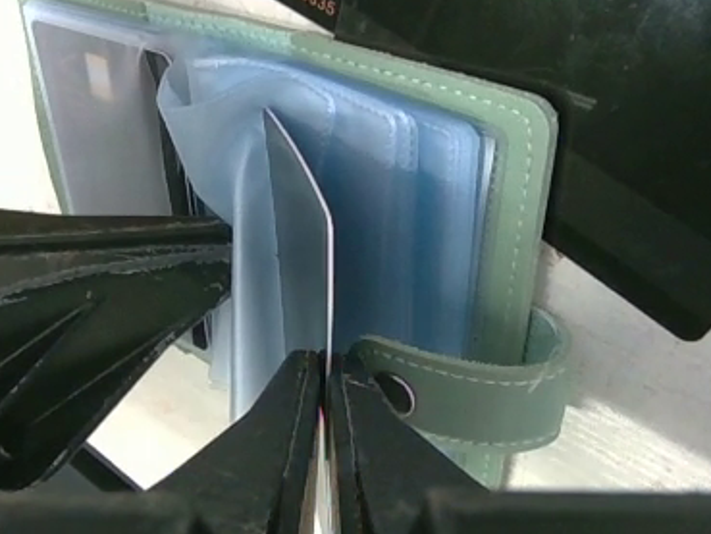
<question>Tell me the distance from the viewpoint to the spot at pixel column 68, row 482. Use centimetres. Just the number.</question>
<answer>37.4</answer>
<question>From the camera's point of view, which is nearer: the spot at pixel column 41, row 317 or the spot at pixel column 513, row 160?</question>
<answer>spot at pixel column 513, row 160</answer>
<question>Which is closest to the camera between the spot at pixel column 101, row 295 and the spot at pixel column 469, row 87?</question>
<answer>spot at pixel column 469, row 87</answer>
